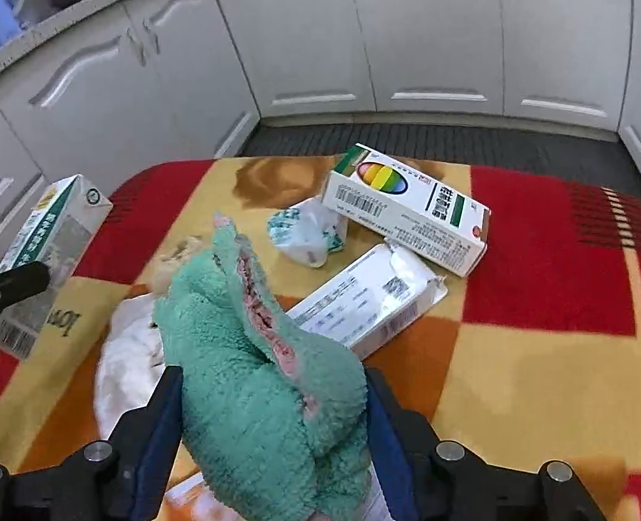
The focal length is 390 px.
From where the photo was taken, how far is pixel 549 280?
0.729 ft

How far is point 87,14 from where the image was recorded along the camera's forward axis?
1.933 ft

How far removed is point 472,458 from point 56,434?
273 millimetres

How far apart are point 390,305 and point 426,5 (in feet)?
3.70

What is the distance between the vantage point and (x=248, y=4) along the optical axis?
42.03 inches

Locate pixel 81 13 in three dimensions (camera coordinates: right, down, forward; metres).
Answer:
(-0.474, -0.534, 0.572)

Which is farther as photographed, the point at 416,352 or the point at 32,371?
the point at 32,371

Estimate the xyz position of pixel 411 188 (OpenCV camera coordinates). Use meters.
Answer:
(0.057, -0.045, 0.235)

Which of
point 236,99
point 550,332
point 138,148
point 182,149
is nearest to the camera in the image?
point 550,332

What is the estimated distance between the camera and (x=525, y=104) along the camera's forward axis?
1.10 metres

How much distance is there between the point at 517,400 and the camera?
17.9cm

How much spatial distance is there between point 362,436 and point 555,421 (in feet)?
0.45

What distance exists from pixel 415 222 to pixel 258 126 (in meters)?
1.39

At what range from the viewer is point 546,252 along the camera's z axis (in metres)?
0.24

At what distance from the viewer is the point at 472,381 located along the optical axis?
0.19 metres

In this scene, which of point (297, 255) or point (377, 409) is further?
point (297, 255)

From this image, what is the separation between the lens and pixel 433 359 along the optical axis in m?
0.21

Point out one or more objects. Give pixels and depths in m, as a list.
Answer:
- fluffy green sock (263, 386): 0.094 m
- milk carton (50, 248): 0.189 m
- patterned blanket (544, 348): 0.194 m
